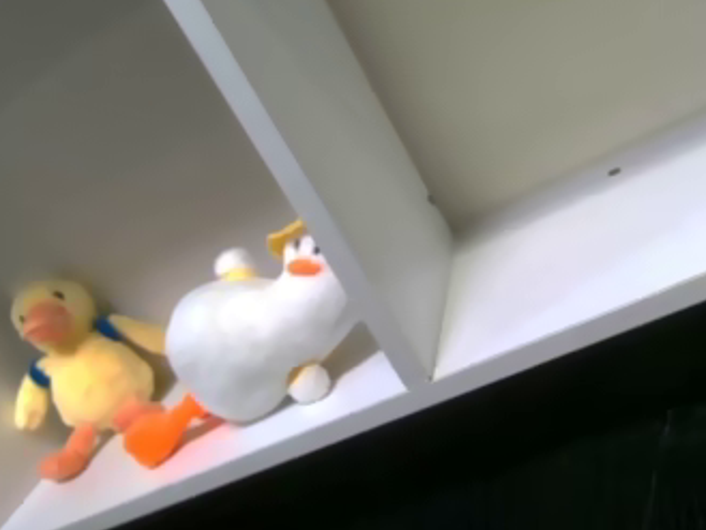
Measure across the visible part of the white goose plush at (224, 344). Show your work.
True span ≈ 7.5 cm
Edges: (200, 286), (255, 416)
Span in pixels = √((255 − 200)² + (416 − 286)²) = 141 px
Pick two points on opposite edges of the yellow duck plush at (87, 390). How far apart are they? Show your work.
True span ≈ 11.7 cm
Edges: (87, 292), (87, 460)
Span in pixels = 460 − 292 = 168 px
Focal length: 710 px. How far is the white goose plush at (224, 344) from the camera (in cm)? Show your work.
Depth = focal length × true span ÷ span in pixels = 710 × 7.5 ÷ 141 = 37.8 cm
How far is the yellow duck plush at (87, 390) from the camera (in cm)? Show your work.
Depth = focal length × true span ÷ span in pixels = 710 × 11.7 ÷ 168 = 49.4 cm
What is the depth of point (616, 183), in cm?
41.8
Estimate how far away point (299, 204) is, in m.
0.290
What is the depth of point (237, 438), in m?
0.378
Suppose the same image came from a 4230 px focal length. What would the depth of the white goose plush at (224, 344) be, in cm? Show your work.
Depth = focal length × true span ÷ span in pixels = 4230 × 7.5 ÷ 141 = 225.0 cm
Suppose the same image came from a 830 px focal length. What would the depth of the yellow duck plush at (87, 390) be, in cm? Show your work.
Depth = focal length × true span ÷ span in pixels = 830 × 11.7 ÷ 168 = 57.8 cm
